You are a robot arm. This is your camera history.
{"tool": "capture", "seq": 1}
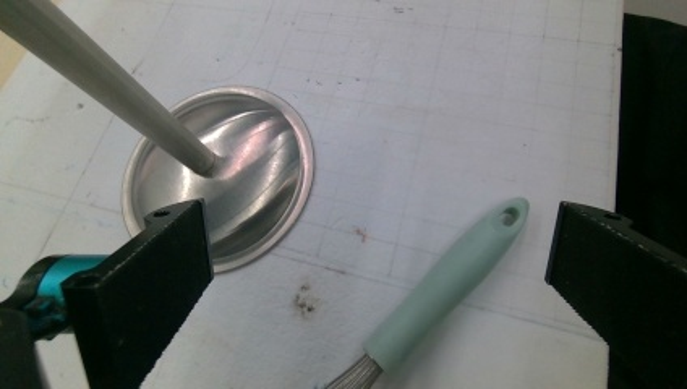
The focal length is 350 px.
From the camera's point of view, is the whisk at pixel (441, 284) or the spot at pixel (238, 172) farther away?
The spot at pixel (238, 172)
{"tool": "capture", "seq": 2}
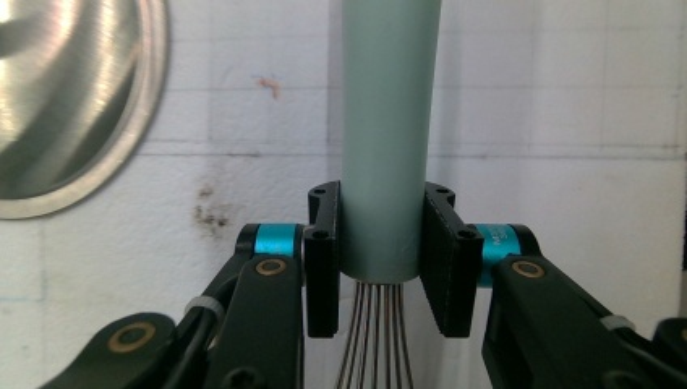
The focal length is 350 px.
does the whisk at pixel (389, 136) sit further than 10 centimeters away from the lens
No
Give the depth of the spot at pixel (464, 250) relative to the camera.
7.3 centimeters
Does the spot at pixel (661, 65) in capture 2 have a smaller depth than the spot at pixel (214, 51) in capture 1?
Yes
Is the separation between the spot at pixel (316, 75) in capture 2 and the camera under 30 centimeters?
Yes
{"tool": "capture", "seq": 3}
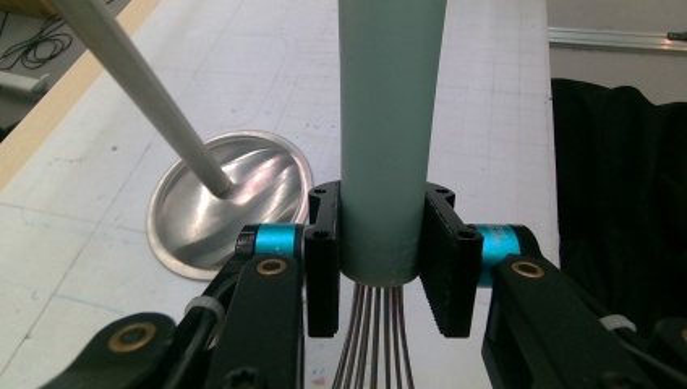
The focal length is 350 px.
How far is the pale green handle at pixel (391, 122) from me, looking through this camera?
8.0 centimeters
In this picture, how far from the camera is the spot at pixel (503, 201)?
27.3 centimeters
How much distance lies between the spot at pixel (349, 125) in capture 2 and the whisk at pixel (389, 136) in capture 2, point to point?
1.1 centimeters
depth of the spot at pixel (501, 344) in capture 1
19.6 centimeters
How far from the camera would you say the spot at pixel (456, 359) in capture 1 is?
19.7 centimeters
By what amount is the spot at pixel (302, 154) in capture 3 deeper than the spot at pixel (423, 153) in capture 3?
23.5 centimeters
